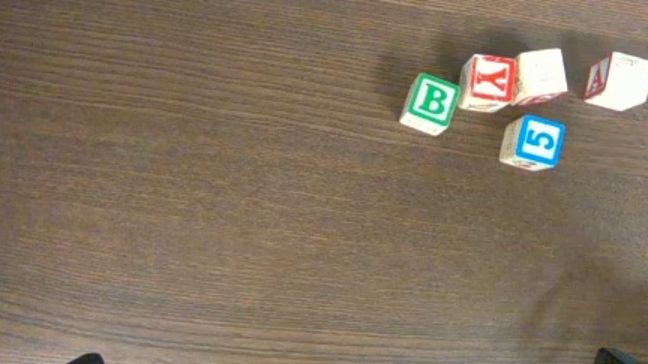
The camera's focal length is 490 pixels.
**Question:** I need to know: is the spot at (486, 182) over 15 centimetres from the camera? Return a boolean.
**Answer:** true

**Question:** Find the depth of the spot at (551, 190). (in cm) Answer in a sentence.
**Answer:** The spot at (551, 190) appears at a camera distance of 35.0 centimetres.

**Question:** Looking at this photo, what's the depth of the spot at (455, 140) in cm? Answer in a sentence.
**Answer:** The spot at (455, 140) appears at a camera distance of 35.4 centimetres.

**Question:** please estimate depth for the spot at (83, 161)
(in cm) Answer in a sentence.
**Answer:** The spot at (83, 161) has a depth from the camera of 35.2 centimetres.

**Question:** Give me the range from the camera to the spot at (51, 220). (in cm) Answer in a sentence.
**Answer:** The picture puts the spot at (51, 220) at a depth of 34.8 centimetres.

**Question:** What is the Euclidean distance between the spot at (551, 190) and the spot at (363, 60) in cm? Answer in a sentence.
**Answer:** The distance separating the spot at (551, 190) and the spot at (363, 60) is roughly 16.8 centimetres.

